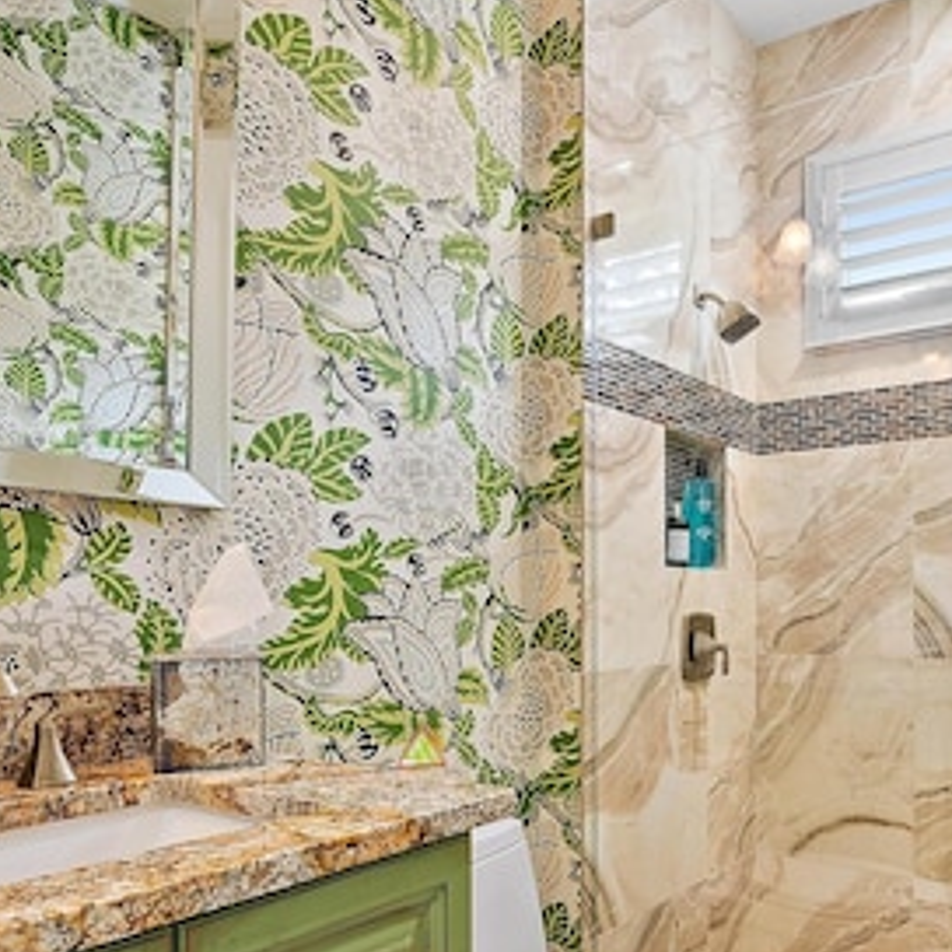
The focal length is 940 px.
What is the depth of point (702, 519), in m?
2.31
